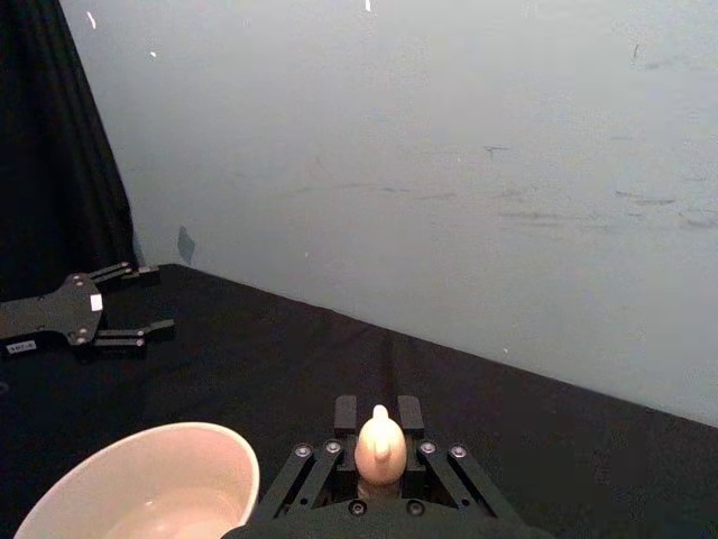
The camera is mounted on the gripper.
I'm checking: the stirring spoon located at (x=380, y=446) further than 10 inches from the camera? No.
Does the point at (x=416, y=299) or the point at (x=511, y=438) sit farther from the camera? The point at (x=416, y=299).
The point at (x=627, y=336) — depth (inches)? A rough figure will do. 15 inches.
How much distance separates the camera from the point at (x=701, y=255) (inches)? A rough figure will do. 13 inches.
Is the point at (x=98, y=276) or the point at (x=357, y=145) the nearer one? The point at (x=98, y=276).
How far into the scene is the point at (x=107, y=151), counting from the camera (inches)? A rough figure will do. 35 inches.
